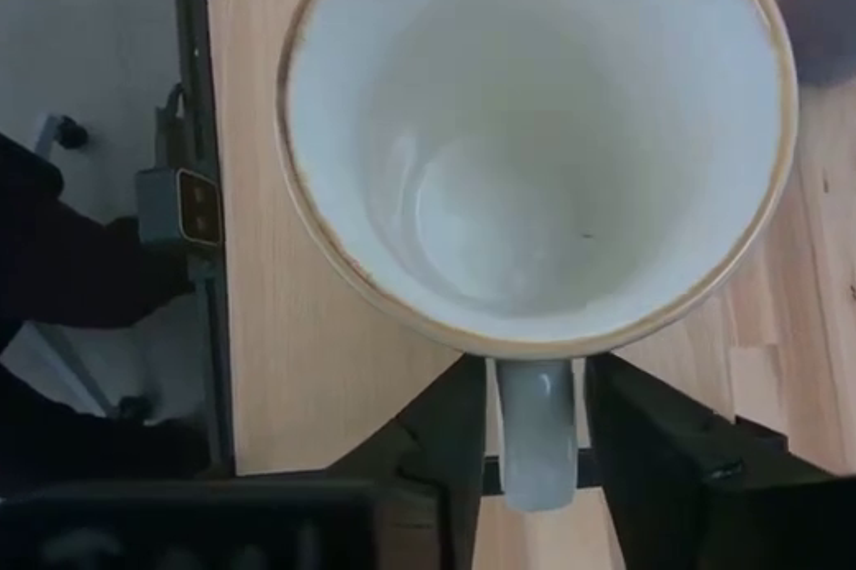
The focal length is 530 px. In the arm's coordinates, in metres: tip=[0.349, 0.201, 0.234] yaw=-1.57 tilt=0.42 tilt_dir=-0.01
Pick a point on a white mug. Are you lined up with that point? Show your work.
White mug: at (538, 125)
Where the gripper would land: (535, 367)
Error right in the picture ≈ 0.002 m
Error up in the picture ≈ 0.052 m
Picture right, in the arm's axes = (cos(yaw), sin(yaw)) = (cos(-1.57), sin(-1.57)) = (0.001, -1.000)
Picture up, in the arm's axes = (-sin(yaw), cos(yaw)) = (1.000, 0.001)
Move = error right × picture right + error up × picture up = 0.002 × (0.001, -1.000) + 0.052 × (1.000, 0.001) = (0.052, -0.002) m
New position = tip + move = (0.349, 0.201) + (0.052, -0.002) = (0.401, 0.199) m
Distance to move = √(0.052² + (-0.002)²) = 0.052 m
Lined up (within 0.02 m)? 0.052 ≥ 0.02, so no
